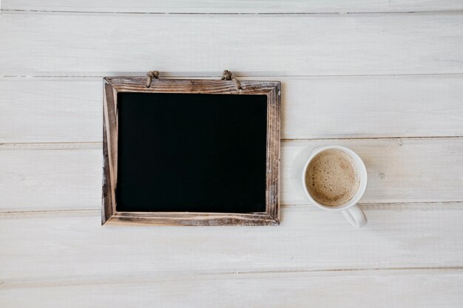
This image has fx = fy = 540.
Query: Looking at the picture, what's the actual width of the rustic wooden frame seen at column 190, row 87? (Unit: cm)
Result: 24.1 centimeters
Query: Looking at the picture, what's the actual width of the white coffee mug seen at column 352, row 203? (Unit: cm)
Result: 7.9 centimeters
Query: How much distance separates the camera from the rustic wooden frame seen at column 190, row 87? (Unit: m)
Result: 0.738 meters
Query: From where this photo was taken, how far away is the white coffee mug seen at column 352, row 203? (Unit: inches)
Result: 27.5 inches
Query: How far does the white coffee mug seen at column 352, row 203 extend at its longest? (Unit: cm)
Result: 11.5 centimeters
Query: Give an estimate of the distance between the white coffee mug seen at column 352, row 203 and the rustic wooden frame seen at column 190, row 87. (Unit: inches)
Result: 10.5 inches
